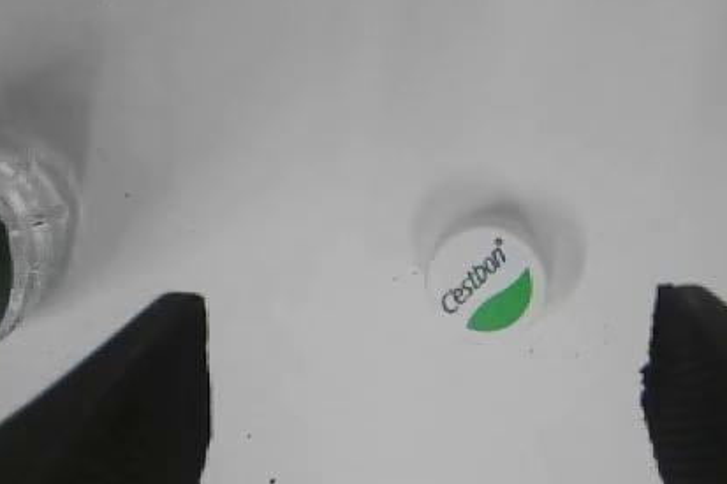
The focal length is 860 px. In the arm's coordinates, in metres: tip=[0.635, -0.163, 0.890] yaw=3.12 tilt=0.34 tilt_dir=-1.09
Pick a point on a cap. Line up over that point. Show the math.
Cap: pixel (486, 280)
Going straight down, the gripper lands at: (483, 229)
Error right in the image: about 0.000 m
Error up in the image: about -0.012 m
Image right, in the arm's axes = (cos(yaw), sin(yaw)) = (cos(3.12), sin(3.12)) = (-1.000, 0.022)
Image up, in the arm's axes = (-sin(yaw), cos(yaw)) = (-0.022, -1.000)
Move = error right * image right + error up * image up = 0.000 * (-1.000, 0.022) + (-0.012) * (-0.022, -1.000) = (0.000, 0.012) m
Target = tip + move = (0.635, -0.163) + (0.000, 0.012) = (0.635, -0.151) m
Length of the move = sqrt(0.000^2 + 0.012^2) = 0.012 m
Lined up already (within 0.02 m)? 0.012 < 0.02, so yes
